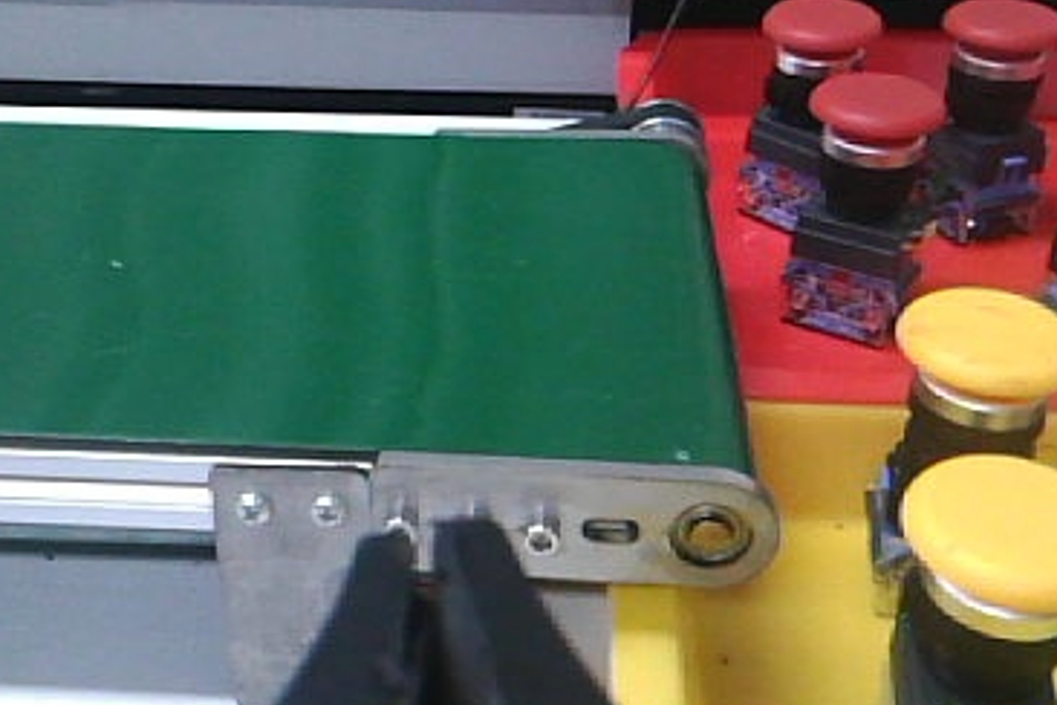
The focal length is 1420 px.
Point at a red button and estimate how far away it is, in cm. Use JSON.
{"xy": [815, 24], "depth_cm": 46.4}
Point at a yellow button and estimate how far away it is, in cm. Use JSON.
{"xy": [1009, 530], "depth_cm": 25.5}
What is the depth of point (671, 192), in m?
0.383
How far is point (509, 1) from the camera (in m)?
0.569
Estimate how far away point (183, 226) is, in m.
0.371
